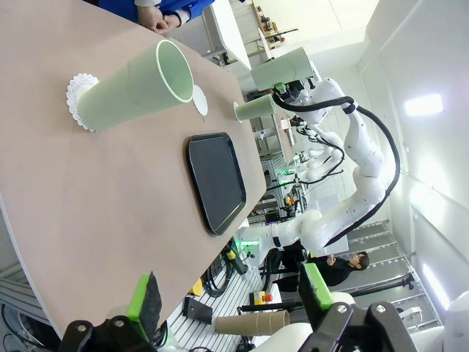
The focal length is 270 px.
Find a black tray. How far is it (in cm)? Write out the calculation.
Location: (212, 160)
Endpoints: (204, 135), (230, 223)
Span in pixels = √((230 - 204)² + (223 - 135)²) = 92 px
Real span ≈ 26.0 cm
Depth = focal length · real span / span in pixels = 270 · 26.0 / 92 = 76.3 cm
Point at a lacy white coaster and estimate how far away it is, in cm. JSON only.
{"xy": [82, 82], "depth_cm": 34.4}
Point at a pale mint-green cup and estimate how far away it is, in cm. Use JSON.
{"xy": [155, 82], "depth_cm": 27.7}
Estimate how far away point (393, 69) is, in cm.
326.7
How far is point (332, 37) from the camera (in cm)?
369.3
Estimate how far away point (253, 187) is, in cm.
108.6
